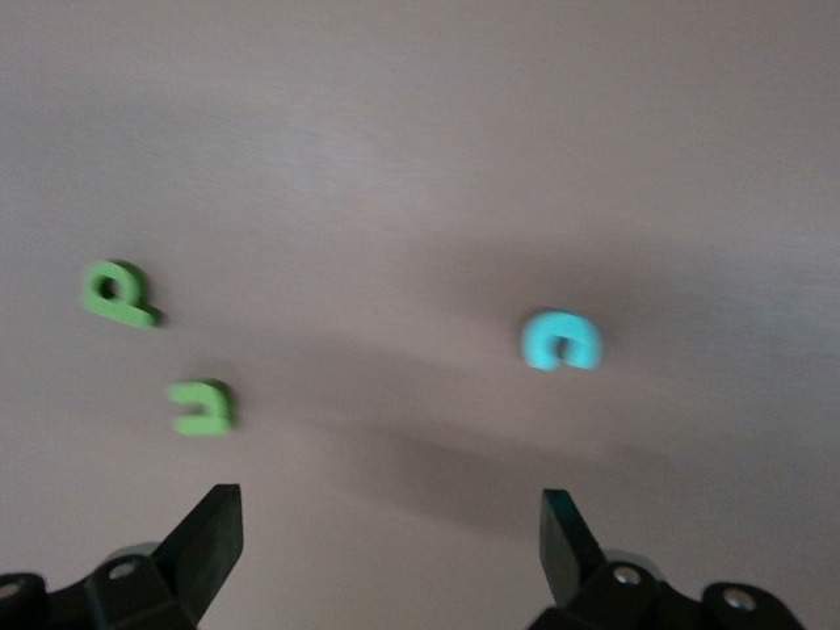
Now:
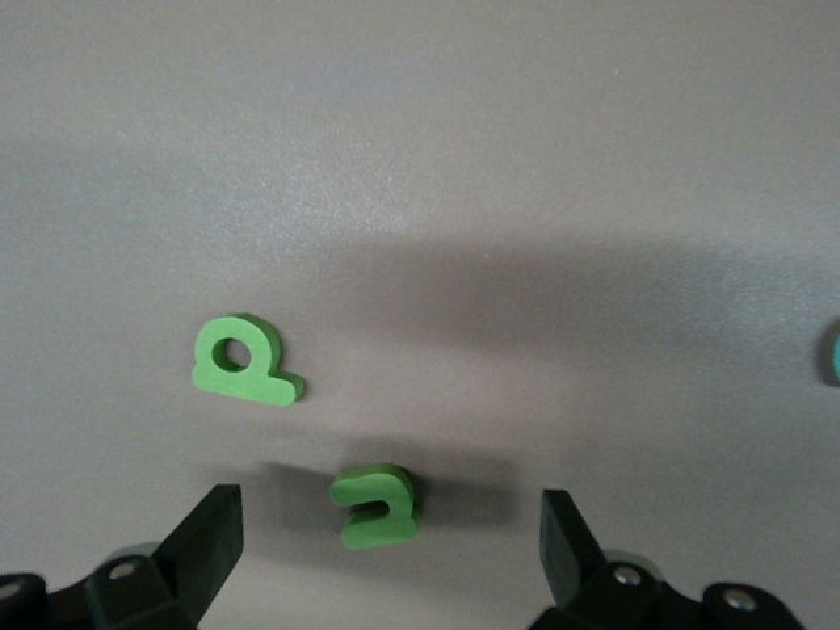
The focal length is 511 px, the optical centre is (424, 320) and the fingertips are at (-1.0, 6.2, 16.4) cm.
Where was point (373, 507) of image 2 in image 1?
[197, 407]
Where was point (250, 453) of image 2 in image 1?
[112, 358]
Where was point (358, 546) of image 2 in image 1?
[187, 433]
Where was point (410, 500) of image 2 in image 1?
[224, 405]
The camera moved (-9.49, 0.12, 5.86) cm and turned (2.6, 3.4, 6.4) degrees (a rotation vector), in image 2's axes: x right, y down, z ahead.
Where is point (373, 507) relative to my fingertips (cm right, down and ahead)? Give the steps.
Match in image 1: (197, 407)
Lens distortion: small
With the camera's turn undone = (197, 407) rotated by (-2.6, -3.4, -6.4) degrees = (170, 461)
Disparity in x = 170 - 373 = -203 px
Pixels from centre = 170 - 424 = -254 px
Depth = (focal length * move right - pixels from centre * move ahead) / disparity = (511 * (-9.49) - (-254) * 5.86) / (-203) = (-4849.39 - (-1488.44)) / (-203) = -3360.95 / (-203) = 16.6 cm
Right of the camera = (x - centre x) * depth / focal length = (373 - 424) * 16.6 / 511 = -1.7 cm
Down from the camera = (y - centre y) * depth / focal length = (507 - 320) * 16.6 / 511 = 6.1 cm
From the fingertips = (right, down, depth) - fingertips = (-1.7, 6.1, 16.6) - (-1.0, 6.2, 16.4) = (-0.7, -0.1, 0.2) cm
Between the fingers? yes
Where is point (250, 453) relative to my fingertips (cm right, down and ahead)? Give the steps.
Match in image 1: (112, 358)
Lens distortion: small
With the camera's turn undone = (112, 358) rotated by (-2.6, -3.4, -6.4) degrees = (75, 421)
Disparity in x = 75 - 250 = -175 px
Pixels from centre = 75 - 424 = -349 px
Depth = (focal length * move right - pixels from centre * move ahead) / disparity = (511 * (-9.49) - (-349) * 5.86) / (-175) = (-4849.39 - (-2045.14)) / (-175) = -2804.25 / (-175) = 16.0 cm
Right of the camera = (x - centre x) * depth / focal length = (250 - 424) * 16.0 / 511 = -5.4 cm
Down from the camera = (y - centre y) * depth / focal length = (453 - 320) * 16.0 / 511 = 4.2 cm
From the fingertips = (right, down, depth) - fingertips = (-5.4, 4.2, 16.0) - (-1.0, 6.2, 16.4) = (-4.4, -2.0, -0.4) cm
Between the fingers? no
